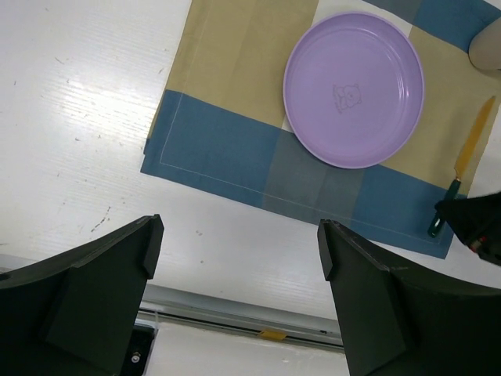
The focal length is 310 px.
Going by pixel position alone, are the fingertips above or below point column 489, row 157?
In the photo, the fingertips are below point column 489, row 157.
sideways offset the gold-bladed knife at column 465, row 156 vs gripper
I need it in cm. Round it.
Estimate: 32cm to the right.
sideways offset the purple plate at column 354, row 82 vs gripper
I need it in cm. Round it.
Estimate: 15cm to the right.
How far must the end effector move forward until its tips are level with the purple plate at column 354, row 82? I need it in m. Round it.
0.30m from the fingertips.
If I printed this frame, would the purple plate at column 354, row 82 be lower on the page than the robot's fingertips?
No.
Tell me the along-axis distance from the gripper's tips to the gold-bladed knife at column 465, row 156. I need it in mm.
The gold-bladed knife at column 465, row 156: 244mm.
